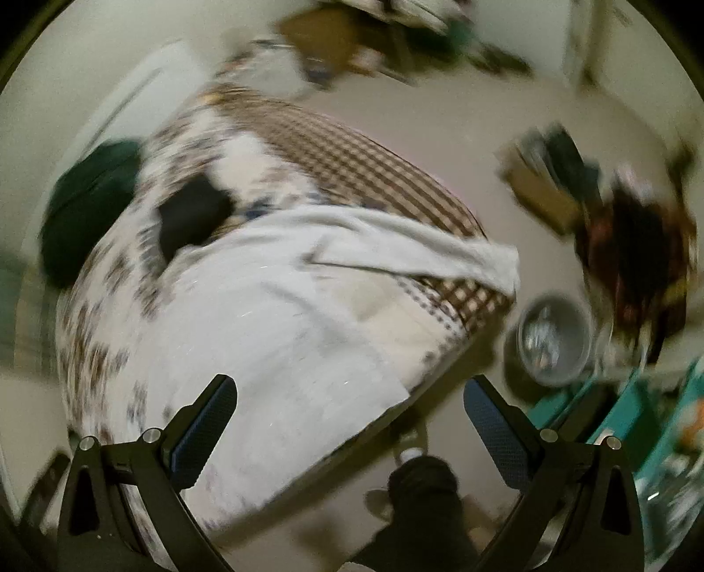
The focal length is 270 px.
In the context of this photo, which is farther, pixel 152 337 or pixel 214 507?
pixel 152 337

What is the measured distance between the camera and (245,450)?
391 mm

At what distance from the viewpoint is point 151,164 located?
0.863m

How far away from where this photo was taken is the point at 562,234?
31.36 inches

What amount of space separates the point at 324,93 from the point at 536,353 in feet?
6.052

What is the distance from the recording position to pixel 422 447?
724 millimetres

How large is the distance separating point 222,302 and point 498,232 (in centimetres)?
92.6

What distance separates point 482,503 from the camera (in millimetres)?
605

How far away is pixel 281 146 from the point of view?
567 millimetres

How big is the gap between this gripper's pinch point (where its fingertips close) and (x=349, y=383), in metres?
0.271

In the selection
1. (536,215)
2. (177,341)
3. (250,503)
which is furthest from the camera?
(536,215)

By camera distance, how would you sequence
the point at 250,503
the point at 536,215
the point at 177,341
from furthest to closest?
the point at 536,215 → the point at 177,341 → the point at 250,503

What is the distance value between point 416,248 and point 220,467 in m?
0.516

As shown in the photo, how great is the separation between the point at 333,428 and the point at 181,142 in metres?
1.158

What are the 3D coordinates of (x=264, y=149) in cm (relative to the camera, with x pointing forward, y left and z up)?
(58.5, 22.0, 38.0)

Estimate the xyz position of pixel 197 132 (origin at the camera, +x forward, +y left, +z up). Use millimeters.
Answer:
(787, 604, 656)

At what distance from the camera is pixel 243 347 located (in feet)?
1.442

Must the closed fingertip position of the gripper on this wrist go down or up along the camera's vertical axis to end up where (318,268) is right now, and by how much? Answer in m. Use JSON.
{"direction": "up", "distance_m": 0.088}

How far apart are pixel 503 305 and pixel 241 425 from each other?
0.476 meters

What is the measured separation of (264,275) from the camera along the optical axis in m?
0.459

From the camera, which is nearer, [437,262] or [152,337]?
[437,262]

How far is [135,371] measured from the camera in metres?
0.531

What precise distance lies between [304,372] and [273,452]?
0.154 meters

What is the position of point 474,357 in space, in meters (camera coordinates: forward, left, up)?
(0.770, -0.386, -0.182)

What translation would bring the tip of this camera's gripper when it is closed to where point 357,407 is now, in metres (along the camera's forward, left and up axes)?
(0.248, -0.009, -0.122)

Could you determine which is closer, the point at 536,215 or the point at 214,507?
the point at 214,507

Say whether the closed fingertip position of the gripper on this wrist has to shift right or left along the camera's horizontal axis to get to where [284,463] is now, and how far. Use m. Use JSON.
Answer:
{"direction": "left", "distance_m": 0.111}
